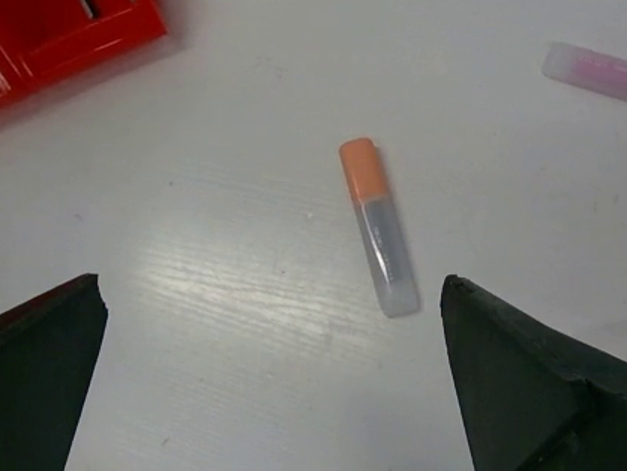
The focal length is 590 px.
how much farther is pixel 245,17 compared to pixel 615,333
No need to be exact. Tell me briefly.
10 centimeters behind.
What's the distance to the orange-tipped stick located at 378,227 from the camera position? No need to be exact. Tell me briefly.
Maybe 38 centimeters.
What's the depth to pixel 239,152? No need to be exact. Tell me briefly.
It's about 42 centimeters away.
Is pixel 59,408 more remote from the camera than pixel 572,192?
No
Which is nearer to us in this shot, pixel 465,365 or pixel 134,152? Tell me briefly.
Looks like pixel 465,365.
